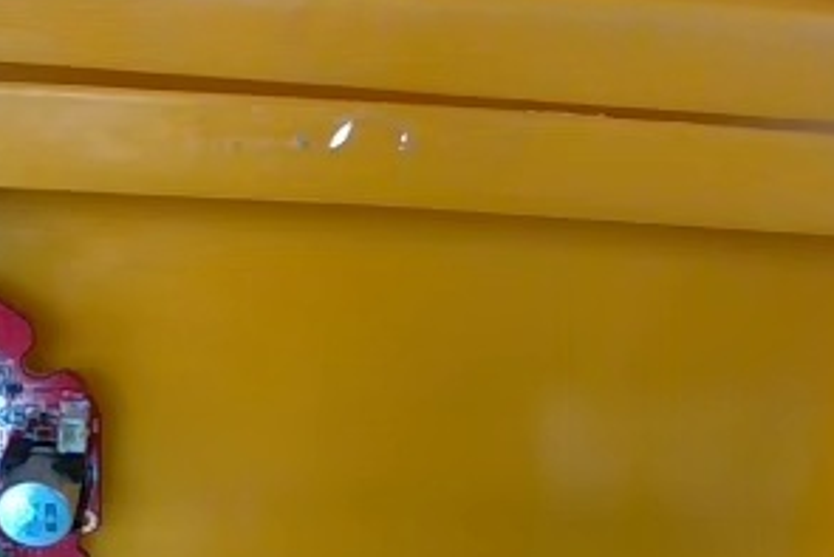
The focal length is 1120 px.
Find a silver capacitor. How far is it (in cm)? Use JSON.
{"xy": [35, 499], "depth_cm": 22.2}
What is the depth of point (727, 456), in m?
0.25
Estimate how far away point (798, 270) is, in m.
0.23
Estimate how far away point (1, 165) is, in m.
0.16
